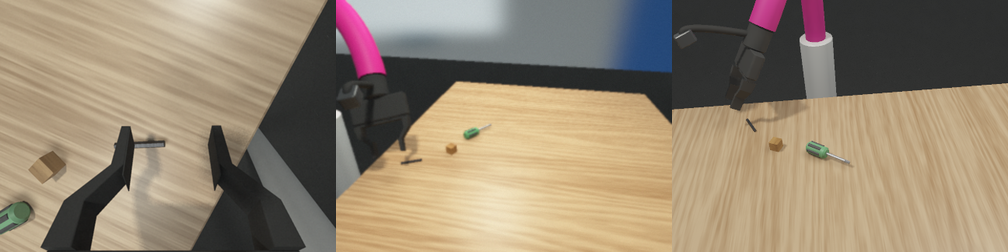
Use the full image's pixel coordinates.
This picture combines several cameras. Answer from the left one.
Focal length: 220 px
Input: What is the current distance between the fingertips and the driver bit at x=148, y=144? A rough figure will do.
Output: Approximately 0.05 m.
Input: What is the current distance between the fingertips and the cube at x=47, y=167? A rough figure will do.
Output: Approximately 0.13 m.
